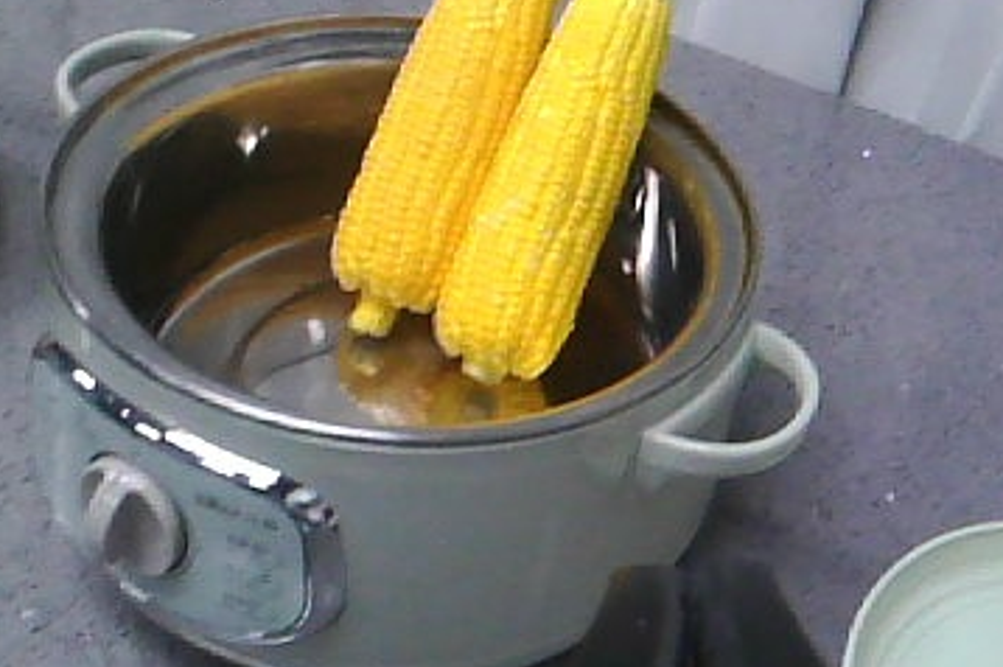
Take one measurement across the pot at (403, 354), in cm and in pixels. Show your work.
Real span ≈ 23.5 cm
Edges: (49, 328), (820, 386)
Span in the image = √((820 - 49)² + (386 - 328)²) = 773 px
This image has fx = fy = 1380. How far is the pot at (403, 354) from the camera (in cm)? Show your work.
Distance = focal length × real span / span in the image = 1380 × 23.5 / 773 = 42.0 cm
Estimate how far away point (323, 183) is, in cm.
55.4
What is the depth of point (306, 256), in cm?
55.6
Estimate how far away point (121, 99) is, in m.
0.48
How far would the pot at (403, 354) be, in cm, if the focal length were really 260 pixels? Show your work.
Distance = focal length × real span / span in the image = 260 × 23.5 / 773 = 7.9 cm
